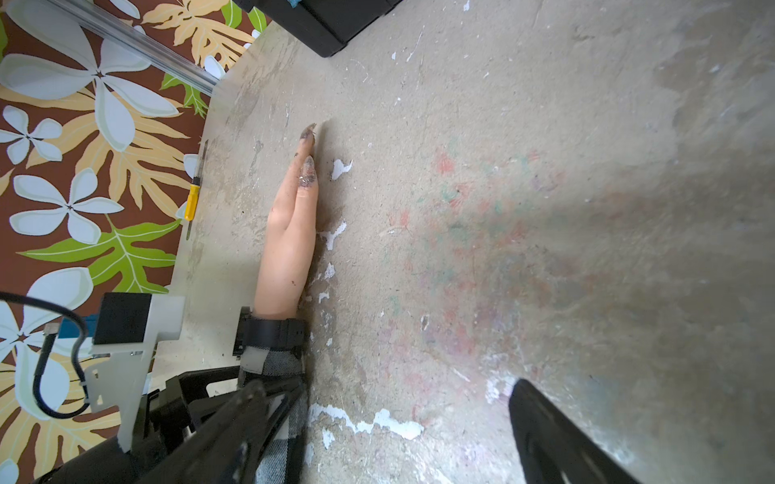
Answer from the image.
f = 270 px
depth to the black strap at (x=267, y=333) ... 22.8 centimeters
